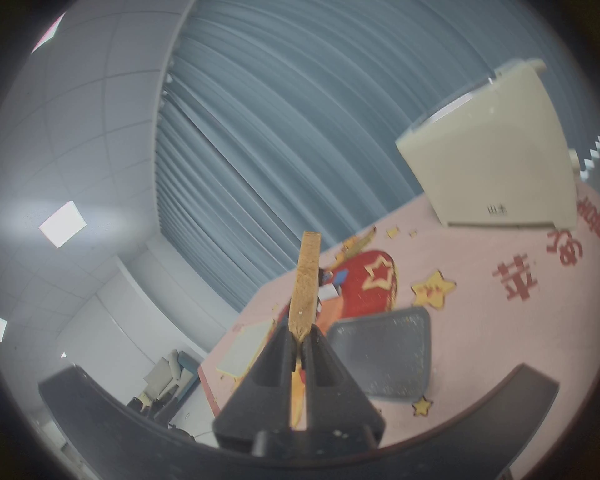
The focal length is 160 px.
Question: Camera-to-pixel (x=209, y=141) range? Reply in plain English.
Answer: Around 1.1 m.

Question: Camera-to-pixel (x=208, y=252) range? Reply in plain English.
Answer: Around 2.3 m.

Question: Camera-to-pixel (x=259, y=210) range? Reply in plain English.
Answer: Around 1.3 m.

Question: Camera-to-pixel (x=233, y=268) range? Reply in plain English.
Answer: Around 2.2 m.

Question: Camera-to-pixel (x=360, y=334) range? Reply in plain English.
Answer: Around 0.2 m.

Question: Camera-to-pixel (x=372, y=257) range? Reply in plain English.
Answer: Around 0.3 m.

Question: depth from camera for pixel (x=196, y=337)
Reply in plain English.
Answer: Roughly 2.9 m.

